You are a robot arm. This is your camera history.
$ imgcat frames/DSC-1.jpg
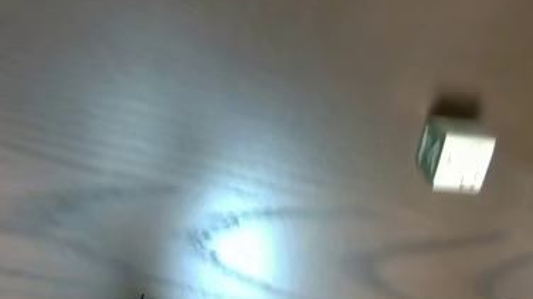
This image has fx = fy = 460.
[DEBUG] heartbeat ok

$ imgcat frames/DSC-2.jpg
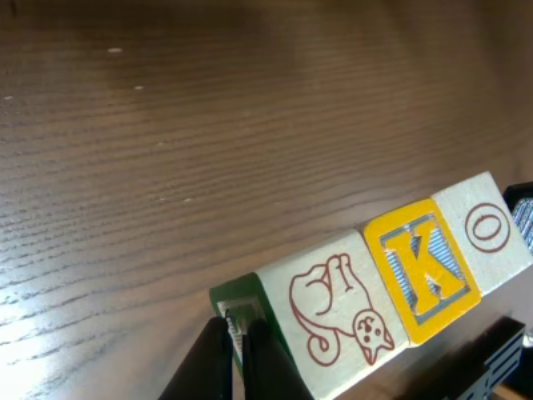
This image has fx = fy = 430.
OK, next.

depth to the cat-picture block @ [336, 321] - 9cm
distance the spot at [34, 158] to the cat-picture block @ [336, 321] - 13cm
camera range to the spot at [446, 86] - 32cm
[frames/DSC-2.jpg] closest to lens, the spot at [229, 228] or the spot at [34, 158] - the spot at [34, 158]
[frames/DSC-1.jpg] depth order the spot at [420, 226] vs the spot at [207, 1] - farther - the spot at [420, 226]
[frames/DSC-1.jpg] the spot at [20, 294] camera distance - 29cm
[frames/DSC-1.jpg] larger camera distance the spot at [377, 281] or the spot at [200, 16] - the spot at [377, 281]
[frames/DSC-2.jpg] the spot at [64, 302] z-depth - 18cm
